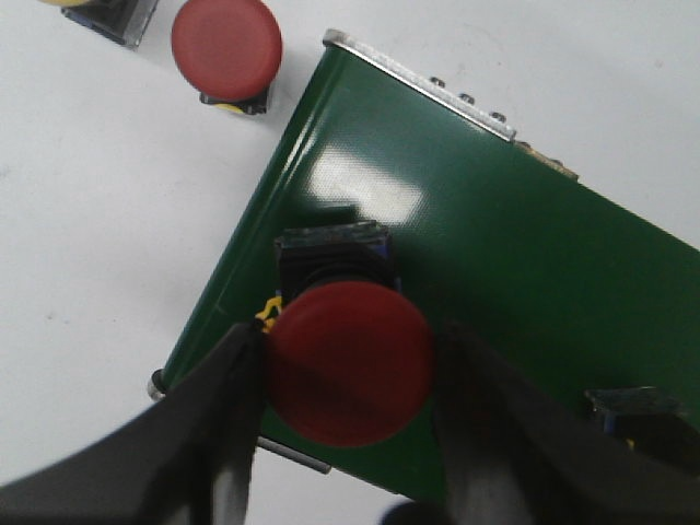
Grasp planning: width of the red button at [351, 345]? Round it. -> ~0.04 m
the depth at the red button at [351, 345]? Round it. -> ~0.12 m
